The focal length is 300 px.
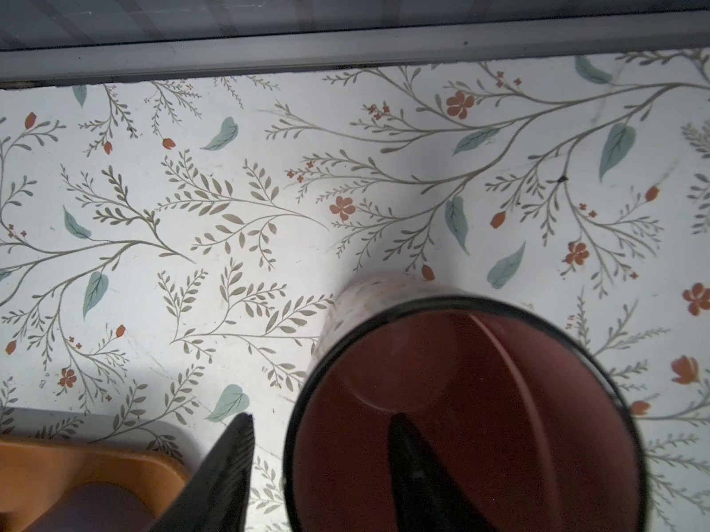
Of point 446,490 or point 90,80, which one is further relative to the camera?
point 90,80

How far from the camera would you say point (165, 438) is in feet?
0.628

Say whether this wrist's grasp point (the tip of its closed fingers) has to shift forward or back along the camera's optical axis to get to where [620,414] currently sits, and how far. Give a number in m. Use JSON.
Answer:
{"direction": "back", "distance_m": 0.019}

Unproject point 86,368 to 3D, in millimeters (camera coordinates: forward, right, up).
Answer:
(189, -187, -67)

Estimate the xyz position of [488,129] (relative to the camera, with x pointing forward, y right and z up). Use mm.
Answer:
(192, 80, 79)

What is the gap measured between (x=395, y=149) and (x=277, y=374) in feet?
0.511

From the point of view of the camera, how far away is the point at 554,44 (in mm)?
198

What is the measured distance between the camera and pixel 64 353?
7.41 inches

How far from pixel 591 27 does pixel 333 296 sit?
0.226 m

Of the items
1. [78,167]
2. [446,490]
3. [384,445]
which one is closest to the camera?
[446,490]

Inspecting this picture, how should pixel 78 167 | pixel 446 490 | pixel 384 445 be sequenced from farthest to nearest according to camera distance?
pixel 78 167 → pixel 384 445 → pixel 446 490

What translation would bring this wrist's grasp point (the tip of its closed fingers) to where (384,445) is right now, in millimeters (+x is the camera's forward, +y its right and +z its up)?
(42, 24, -26)

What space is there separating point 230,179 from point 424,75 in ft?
0.453

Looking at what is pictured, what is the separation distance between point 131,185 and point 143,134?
3.4 cm

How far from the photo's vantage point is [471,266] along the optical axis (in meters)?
0.194

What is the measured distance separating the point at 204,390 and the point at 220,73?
0.657ft

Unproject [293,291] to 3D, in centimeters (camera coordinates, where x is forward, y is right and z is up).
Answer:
(19.1, -4.1, -1.5)

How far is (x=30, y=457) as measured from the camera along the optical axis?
0.185m

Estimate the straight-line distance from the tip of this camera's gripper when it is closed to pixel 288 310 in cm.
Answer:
10.5

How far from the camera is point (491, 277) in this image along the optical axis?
0.194 meters

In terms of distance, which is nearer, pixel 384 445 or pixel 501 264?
pixel 384 445

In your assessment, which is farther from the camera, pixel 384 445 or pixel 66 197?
pixel 66 197

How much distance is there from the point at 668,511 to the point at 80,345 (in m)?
0.382

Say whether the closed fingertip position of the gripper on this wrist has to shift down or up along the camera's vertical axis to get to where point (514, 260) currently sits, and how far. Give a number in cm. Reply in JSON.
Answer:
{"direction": "up", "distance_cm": 5.2}

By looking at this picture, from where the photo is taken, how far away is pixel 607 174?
194mm

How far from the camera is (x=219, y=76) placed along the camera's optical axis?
189mm

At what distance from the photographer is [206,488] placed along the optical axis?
6.7cm
